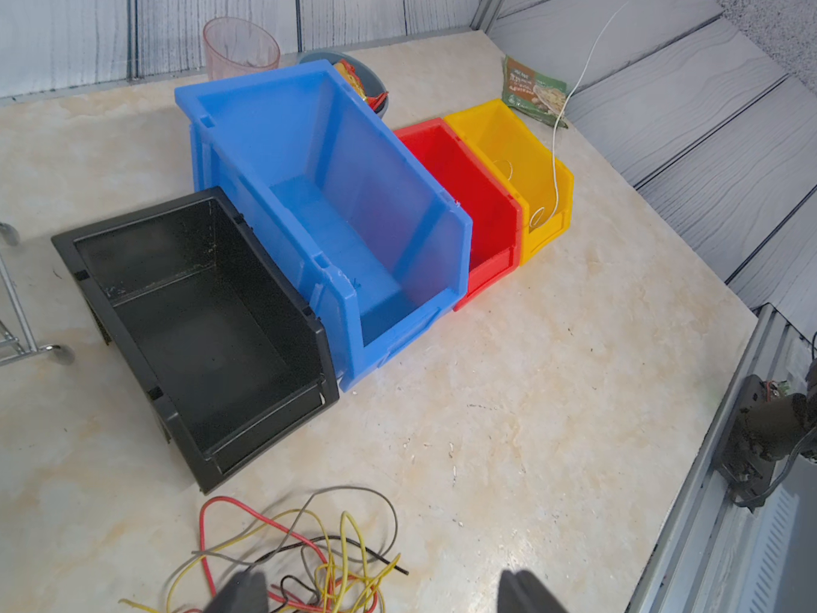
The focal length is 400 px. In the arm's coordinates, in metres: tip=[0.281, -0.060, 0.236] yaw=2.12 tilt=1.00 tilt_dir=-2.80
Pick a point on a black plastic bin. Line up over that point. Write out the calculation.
Black plastic bin: at (215, 332)
Spot straight below the gripper: (274, 587)
Gap right in the image ≈ -0.069 m
Gap up in the image ≈ 0.176 m
Image right, in the arm's axes = (cos(yaw), sin(yaw)) = (cos(2.12), sin(2.12)) = (-0.522, 0.853)
Image up, in the arm's axes = (-sin(yaw), cos(yaw)) = (-0.853, -0.522)
Move = gap right * image right + gap up * image up = -0.069 * (-0.522, 0.853) + 0.176 * (-0.853, -0.522) = (-0.114, -0.151) m
New position = tip + move = (0.281, -0.060) + (-0.114, -0.151) = (0.167, -0.211) m
Length of the move = sqrt((-0.114)^2 + (-0.151)^2) = 0.189 m
Lined up before moving (within 0.02 m)? 0.189 >= 0.02, so no
